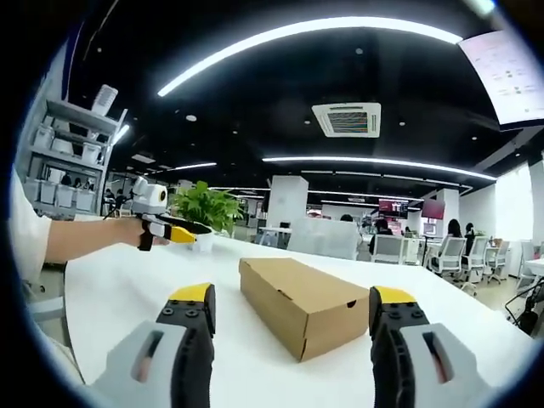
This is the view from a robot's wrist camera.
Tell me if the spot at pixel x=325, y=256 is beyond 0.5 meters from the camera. yes
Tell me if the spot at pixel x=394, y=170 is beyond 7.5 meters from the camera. no
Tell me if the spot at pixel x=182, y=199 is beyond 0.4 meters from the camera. yes
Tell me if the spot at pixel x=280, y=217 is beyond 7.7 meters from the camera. no
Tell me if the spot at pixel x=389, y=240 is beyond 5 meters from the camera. no
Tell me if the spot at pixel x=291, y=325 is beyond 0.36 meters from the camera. no
